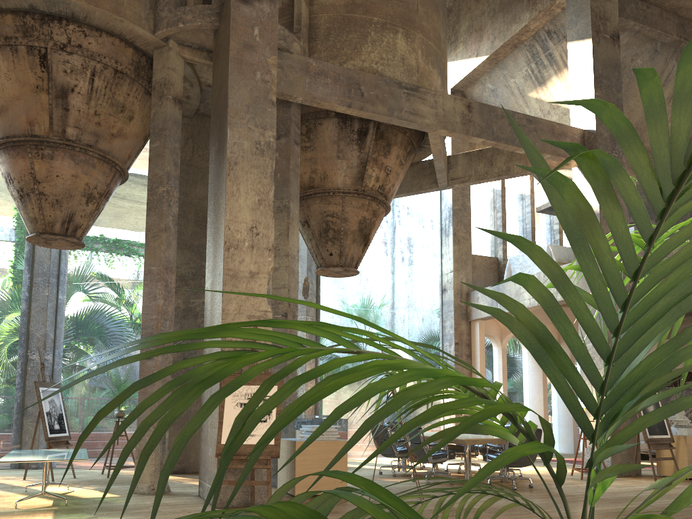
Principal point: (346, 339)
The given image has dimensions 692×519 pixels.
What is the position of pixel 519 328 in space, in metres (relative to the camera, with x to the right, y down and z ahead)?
(0.15, -0.01, 0.52)

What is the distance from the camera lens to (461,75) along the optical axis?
586 inches

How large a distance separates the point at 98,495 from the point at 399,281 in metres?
51.3

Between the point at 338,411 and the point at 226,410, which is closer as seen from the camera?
the point at 338,411

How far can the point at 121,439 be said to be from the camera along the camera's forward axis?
37896mm

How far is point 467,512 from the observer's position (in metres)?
0.74

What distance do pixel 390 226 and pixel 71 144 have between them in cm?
5145

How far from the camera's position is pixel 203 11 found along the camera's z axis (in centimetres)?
811

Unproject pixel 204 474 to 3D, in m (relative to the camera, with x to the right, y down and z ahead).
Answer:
(-1.78, 1.69, 7.48)

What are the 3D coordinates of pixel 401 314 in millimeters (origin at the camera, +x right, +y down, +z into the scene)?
(5416, -2451, 57695)

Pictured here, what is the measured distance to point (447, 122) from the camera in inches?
386

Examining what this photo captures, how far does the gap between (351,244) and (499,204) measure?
656cm

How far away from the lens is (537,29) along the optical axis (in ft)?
42.4

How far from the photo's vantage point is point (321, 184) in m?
10.3

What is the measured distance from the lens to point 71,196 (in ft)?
28.8

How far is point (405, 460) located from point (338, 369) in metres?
41.9

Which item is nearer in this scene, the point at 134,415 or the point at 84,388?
the point at 134,415

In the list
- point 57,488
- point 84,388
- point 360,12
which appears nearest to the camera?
point 57,488

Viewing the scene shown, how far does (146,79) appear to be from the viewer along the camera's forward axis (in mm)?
8964

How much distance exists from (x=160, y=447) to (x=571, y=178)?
38.1 feet

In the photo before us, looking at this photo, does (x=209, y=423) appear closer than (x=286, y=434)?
Yes

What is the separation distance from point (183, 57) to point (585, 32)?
24.6ft

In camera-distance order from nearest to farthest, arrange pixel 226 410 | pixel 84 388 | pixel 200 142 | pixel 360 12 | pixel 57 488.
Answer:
pixel 226 410
pixel 57 488
pixel 360 12
pixel 200 142
pixel 84 388
